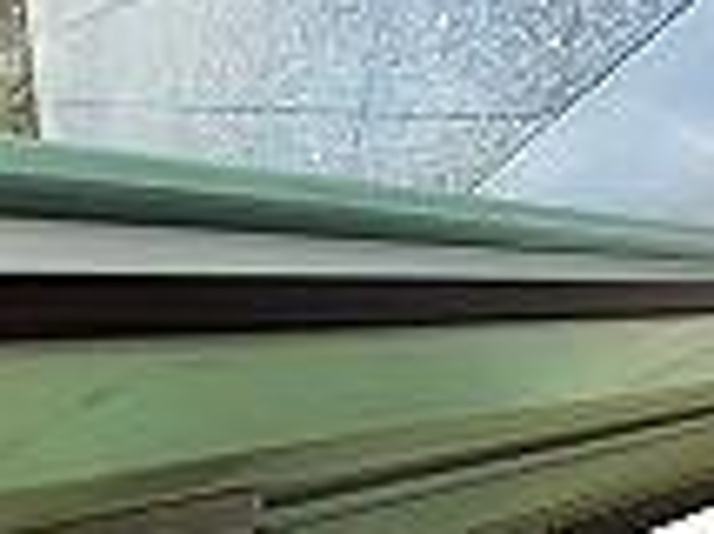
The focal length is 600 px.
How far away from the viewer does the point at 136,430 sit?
0.531 ft

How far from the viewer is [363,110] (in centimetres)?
134.0

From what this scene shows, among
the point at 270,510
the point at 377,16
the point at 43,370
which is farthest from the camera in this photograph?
the point at 377,16

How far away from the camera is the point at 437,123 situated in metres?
1.226

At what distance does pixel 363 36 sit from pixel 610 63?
1.665 feet

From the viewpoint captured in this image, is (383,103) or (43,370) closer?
(43,370)

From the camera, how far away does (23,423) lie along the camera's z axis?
14.1cm

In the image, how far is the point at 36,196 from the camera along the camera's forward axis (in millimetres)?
155

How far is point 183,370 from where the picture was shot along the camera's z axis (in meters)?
0.165

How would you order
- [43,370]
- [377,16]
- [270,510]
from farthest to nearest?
[377,16] → [270,510] → [43,370]

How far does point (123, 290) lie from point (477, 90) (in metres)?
1.100

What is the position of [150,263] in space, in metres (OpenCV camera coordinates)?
(-0.057, -0.001, 0.160)

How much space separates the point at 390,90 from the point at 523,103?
11.45 inches

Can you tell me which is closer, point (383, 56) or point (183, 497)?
point (183, 497)

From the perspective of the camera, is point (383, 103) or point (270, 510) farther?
point (383, 103)

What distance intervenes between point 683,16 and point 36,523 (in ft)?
3.581

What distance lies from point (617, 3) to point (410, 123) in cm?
41.0

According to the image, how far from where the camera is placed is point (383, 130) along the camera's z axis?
1317mm

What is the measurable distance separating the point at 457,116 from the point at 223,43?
0.765 m

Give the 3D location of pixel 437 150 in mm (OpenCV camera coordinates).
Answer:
(156, -234, 1240)

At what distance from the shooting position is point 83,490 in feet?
0.509

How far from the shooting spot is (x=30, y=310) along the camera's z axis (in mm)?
138

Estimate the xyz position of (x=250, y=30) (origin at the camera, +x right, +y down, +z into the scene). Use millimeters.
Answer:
(-277, -614, 1545)
